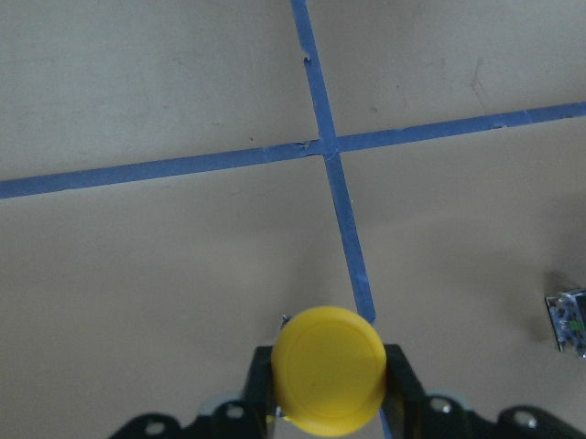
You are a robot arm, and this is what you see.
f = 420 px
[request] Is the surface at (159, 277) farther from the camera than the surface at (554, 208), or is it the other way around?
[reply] The surface at (554, 208).
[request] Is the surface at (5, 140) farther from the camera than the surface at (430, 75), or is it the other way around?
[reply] The surface at (430, 75).
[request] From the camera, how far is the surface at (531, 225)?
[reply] ~26.2cm.
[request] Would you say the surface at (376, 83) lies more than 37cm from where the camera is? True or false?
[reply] False.
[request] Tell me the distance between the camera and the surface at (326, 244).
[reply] ~24.4cm.
